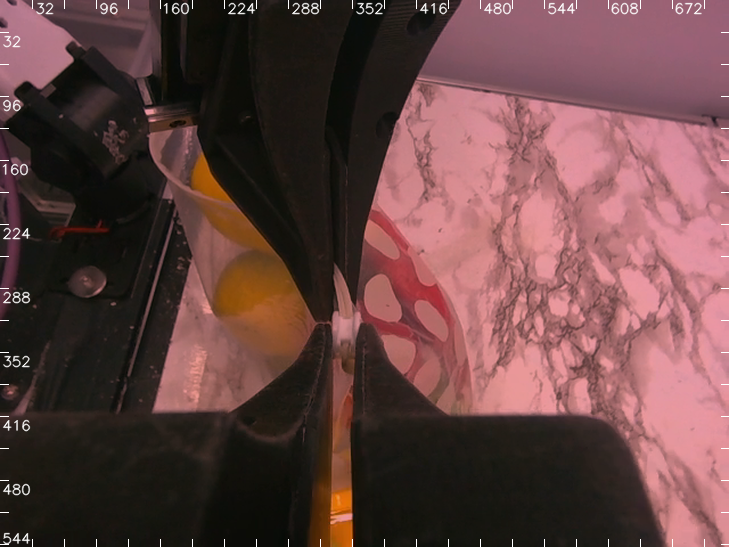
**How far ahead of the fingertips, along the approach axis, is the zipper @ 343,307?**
around 1.2 cm

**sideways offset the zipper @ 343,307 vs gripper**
0.2 cm left

